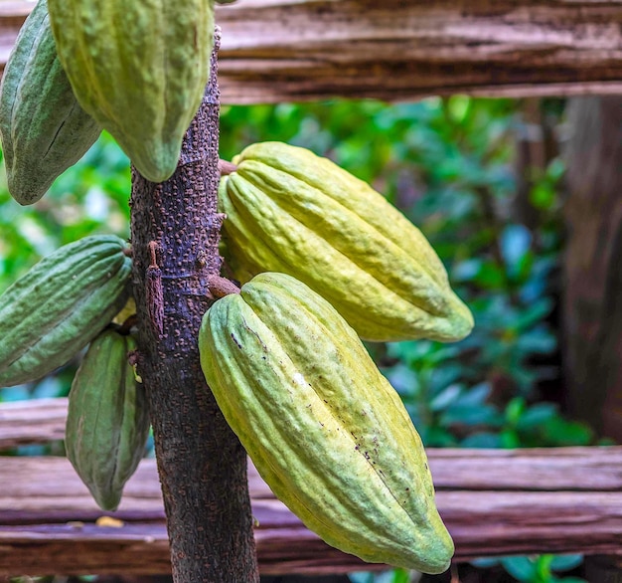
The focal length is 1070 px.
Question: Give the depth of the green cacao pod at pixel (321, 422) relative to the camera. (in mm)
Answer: It's about 560 mm away.

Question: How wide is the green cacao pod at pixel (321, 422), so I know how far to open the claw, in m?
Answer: Something like 0.083 m.

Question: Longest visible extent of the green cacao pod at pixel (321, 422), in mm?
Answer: Estimated 180 mm.

